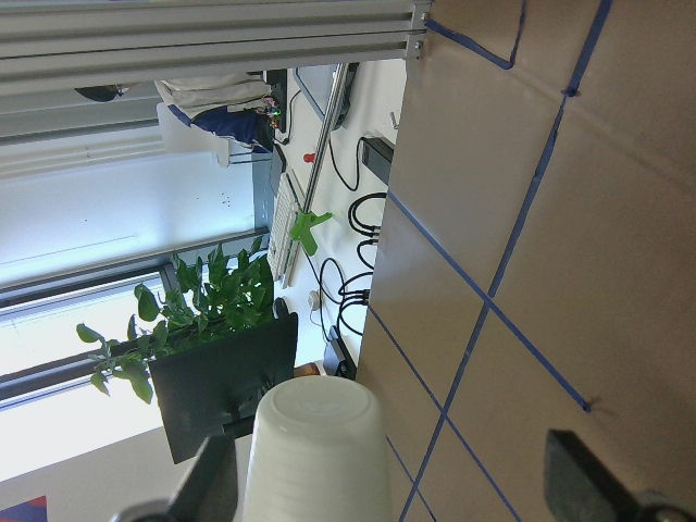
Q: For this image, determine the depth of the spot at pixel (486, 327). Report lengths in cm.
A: 60.9 cm
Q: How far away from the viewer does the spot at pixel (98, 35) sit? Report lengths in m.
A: 0.424 m
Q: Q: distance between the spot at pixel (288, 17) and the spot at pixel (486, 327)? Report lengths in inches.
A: 16.0 in
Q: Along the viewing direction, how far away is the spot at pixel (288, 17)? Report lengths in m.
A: 0.486 m
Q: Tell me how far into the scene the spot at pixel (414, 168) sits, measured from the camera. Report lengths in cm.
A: 66.4 cm
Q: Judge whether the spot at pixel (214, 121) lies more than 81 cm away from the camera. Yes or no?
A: Yes
